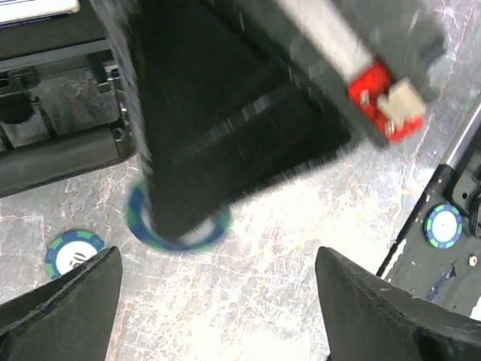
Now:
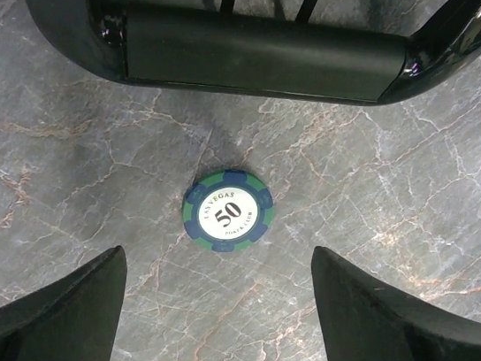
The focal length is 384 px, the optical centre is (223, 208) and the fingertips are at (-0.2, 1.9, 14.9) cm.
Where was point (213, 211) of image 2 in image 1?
[67, 262]
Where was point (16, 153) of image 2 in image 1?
out of view
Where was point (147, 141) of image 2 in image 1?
[5, 235]
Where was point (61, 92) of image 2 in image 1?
out of view
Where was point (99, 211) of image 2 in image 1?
out of view
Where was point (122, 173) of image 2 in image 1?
out of view
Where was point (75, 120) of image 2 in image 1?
out of view
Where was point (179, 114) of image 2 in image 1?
[18, 212]
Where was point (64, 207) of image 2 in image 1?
out of view
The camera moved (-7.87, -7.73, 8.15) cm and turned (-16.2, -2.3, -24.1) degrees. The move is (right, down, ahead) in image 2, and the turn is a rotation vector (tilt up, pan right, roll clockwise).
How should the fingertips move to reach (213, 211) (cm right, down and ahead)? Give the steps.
Same point in image 1: (67, 262)
Lens distortion: small
With the camera's turn undone = (67, 262) rotated by (16.2, 2.3, 24.1) degrees = (95, 90)
Shift in y = 90 - 211 = -121 px
Pixels from centre = 90 - 208 = -118 px
Depth = (focal length * move down - pixels from centre * move ahead) / shift = (384 * (-7.73) - (-118) * 8.15) / (-121) = (-2968.32 - (-961.7)) / (-121) = -2006.62 / (-121) = 16.6 cm
Right of the camera = (x - centre x) * depth / focal length = (213 - 223) * 16.6 / 384 = -0.4 cm
Down from the camera = (y - centre y) * depth / focal length = (211 - 208) * 16.6 / 384 = 0.1 cm
Offset = (right, down, depth) - fingertips = (-0.4, 0.1, 16.6) - (-0.2, 1.9, 14.9) = (-0.2, -1.8, 1.7) cm
Between the fingers? no
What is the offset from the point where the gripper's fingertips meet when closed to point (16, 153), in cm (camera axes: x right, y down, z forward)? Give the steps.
Same point in image 1: out of view, so can't triangulate
Depth: about 14.5 cm
Right of the camera = (x - centre x) * depth / focal length = (16 - 223) * 14.5 / 384 = -7.8 cm
Down from the camera = (y - centre y) * depth / focal length = (153 - 208) * 14.5 / 384 = -2.1 cm
Offset = (right, down, depth) - fingertips = (-7.8, -2.1, 14.5) - (-0.2, 1.9, 14.9) = (-7.6, -4.0, -0.4) cm
Between the fingers? no
